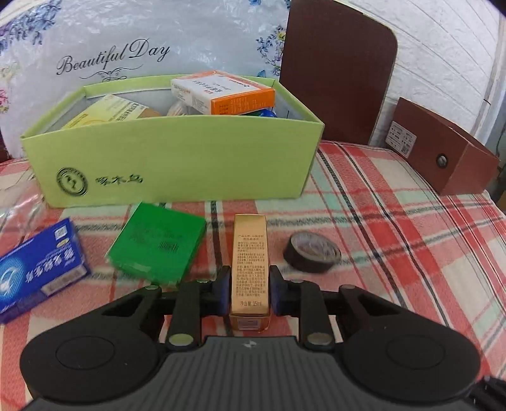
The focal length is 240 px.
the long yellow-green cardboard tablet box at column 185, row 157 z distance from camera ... 18.3 cm
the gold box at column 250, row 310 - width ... 2.0 cm
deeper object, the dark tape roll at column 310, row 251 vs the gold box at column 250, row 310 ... the dark tape roll
